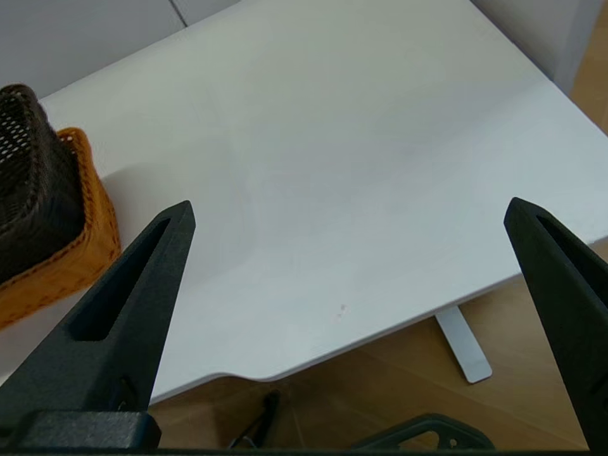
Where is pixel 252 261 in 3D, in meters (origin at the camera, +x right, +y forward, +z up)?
(-0.052, 0.405, -0.033)

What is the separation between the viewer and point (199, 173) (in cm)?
46.9

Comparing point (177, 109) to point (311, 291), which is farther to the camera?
point (177, 109)

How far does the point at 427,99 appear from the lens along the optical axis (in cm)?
46.9

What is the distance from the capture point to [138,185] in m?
0.473

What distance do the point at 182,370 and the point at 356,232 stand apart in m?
0.209

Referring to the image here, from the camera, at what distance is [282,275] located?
393mm

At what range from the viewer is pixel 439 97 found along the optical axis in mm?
468

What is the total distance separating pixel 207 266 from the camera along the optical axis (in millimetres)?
409

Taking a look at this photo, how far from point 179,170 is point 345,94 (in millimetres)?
216

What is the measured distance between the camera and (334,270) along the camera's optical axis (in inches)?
15.25

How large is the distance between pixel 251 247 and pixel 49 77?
1.754 feet

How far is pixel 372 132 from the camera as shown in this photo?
0.460m

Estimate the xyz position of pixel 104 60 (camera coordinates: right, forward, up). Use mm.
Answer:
(-341, 668, 289)

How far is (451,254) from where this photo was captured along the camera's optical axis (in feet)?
1.235

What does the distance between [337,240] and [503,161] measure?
0.186m

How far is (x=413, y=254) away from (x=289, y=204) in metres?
0.135

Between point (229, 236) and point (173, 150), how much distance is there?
14.9cm

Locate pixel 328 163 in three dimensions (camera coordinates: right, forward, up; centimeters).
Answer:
(2.6, 44.8, 6.9)
